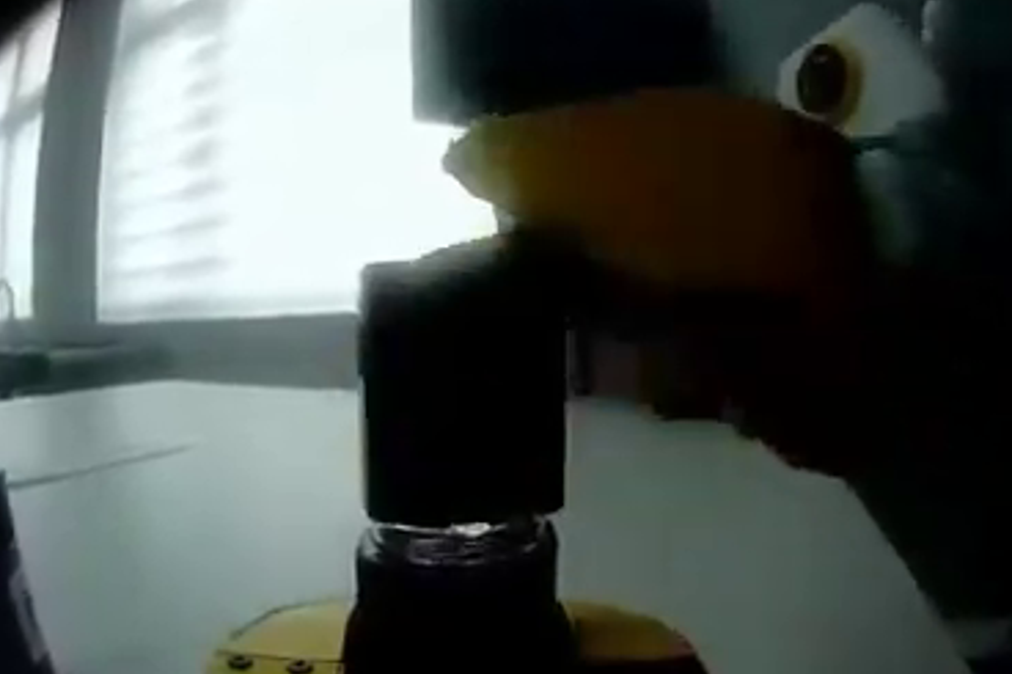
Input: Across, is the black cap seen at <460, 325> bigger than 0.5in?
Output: Yes.
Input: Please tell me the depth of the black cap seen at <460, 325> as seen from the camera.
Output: About 0.088m.
